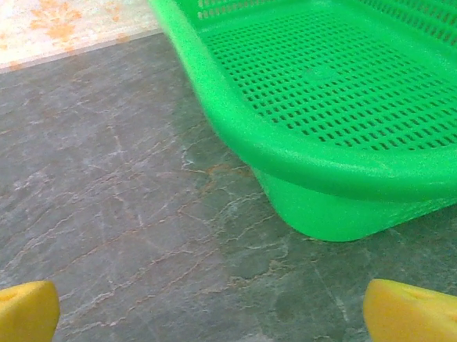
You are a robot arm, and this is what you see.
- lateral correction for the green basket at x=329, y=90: right
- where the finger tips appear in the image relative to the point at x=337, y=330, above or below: above
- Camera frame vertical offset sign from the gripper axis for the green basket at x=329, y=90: up
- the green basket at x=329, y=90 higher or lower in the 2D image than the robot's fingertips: higher
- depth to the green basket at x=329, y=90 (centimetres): 25.7
